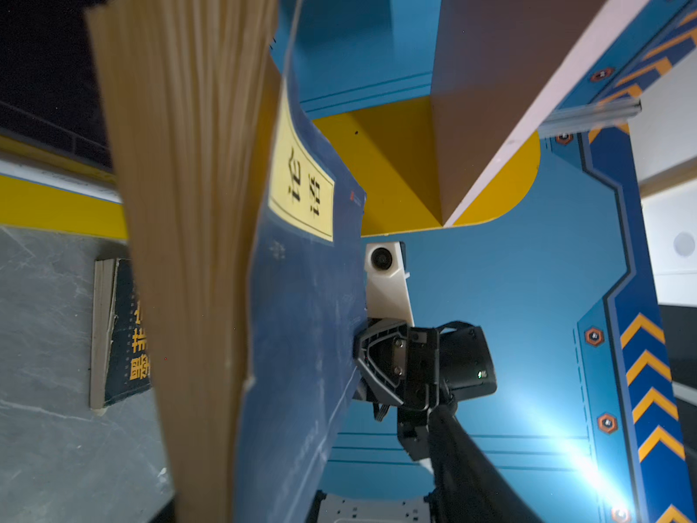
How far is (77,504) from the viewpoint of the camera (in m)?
0.290

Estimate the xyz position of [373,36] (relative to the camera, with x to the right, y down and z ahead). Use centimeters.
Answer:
(4.3, -35.4, 48.8)

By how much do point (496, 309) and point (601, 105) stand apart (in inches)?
21.74

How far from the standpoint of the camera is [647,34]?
1.754 feet

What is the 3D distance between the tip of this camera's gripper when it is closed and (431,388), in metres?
0.185

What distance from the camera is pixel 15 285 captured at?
0.254m

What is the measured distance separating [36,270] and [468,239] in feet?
2.772

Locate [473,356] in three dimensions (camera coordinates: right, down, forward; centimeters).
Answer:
(13.0, 9.2, 30.8)

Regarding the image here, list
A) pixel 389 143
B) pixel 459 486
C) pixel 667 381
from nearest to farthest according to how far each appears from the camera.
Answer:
pixel 459 486 < pixel 389 143 < pixel 667 381

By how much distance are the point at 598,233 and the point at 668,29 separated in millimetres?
405

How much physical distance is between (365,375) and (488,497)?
0.546 feet

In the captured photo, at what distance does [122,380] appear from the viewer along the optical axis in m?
0.327

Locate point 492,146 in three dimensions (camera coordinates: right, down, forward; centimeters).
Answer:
(9.1, -6.8, 18.4)

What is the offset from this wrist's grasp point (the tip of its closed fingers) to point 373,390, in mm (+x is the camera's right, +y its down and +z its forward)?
(21, 46, 139)

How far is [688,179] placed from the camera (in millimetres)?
1753

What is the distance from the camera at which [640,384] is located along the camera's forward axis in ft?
2.390

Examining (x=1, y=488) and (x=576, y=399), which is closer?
(x=1, y=488)

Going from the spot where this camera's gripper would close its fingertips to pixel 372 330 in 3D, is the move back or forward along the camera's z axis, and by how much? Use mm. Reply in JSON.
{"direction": "forward", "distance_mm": 133}

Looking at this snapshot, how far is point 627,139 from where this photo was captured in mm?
765

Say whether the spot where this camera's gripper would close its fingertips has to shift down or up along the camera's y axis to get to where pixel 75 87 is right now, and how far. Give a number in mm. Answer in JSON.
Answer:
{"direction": "up", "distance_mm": 128}

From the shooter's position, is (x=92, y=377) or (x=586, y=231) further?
(x=586, y=231)

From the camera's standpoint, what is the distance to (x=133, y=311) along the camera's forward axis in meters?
0.342

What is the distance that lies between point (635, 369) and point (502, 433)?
0.351 meters

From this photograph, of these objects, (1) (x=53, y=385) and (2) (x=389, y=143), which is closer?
(1) (x=53, y=385)

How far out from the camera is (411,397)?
249 mm

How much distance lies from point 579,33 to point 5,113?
213 millimetres

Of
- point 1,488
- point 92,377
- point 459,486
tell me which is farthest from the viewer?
point 92,377
